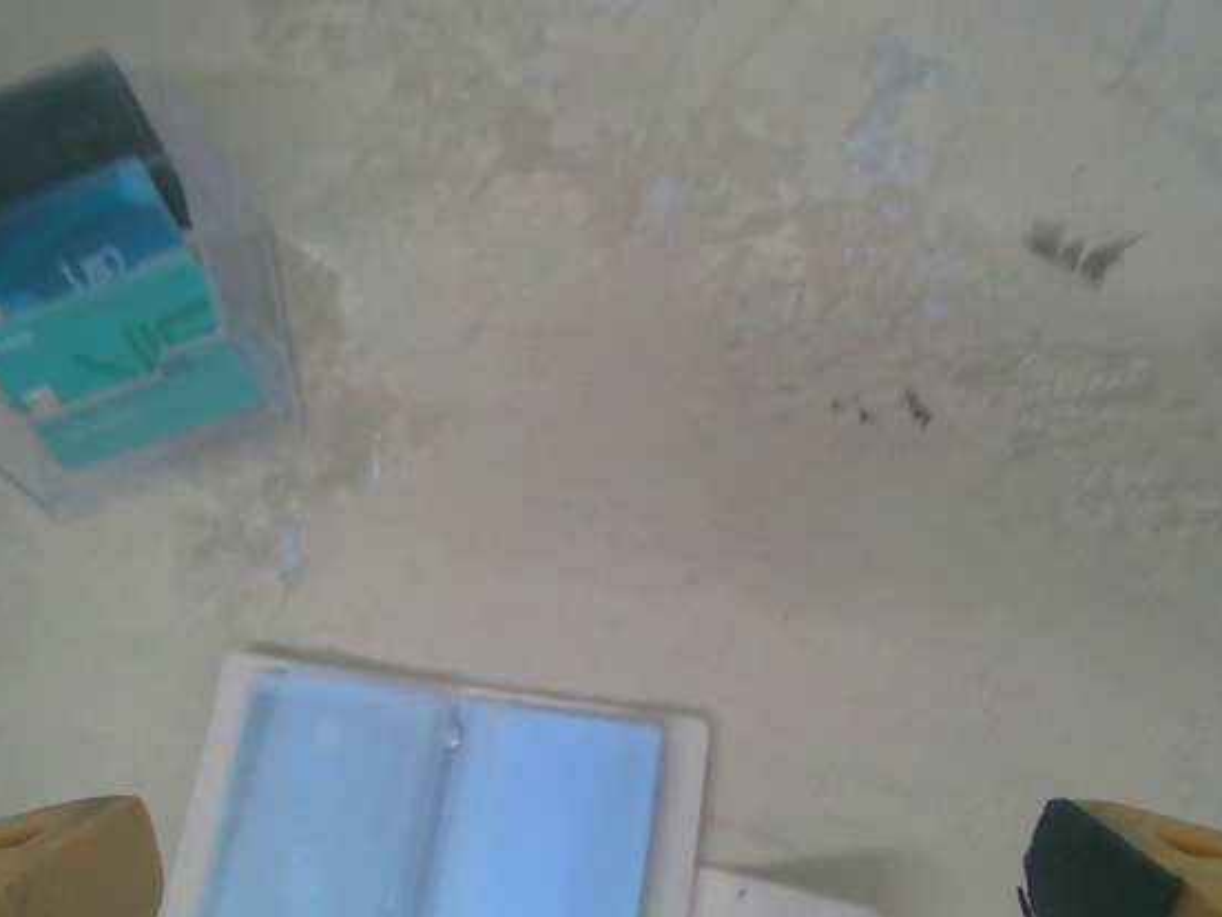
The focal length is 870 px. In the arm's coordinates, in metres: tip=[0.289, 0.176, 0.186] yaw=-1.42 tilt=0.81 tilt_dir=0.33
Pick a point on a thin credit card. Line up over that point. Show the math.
Thin credit card: pixel (74, 238)
Spot straight below the gripper: (703, 831)
Offset right in the image ≈ -0.200 m
Offset up in the image ≈ 0.187 m
Image right, in the arm's axes = (cos(yaw), sin(yaw)) = (cos(-1.42), sin(-1.42)) = (0.150, -0.989)
Image up, in the arm's axes = (-sin(yaw), cos(yaw)) = (0.989, 0.150)
Move = offset right × image right + offset up × image up = -0.200 × (0.150, -0.989) + 0.187 × (0.989, 0.150) = (0.155, 0.226) m
Target = tip + move = (0.289, 0.176) + (0.155, 0.226) = (0.444, 0.402) m
Distance to move = √(0.155² + 0.226²) = 0.274 m
Lined up to begin with (within 0.02 m)? 0.274 ≥ 0.02, so no
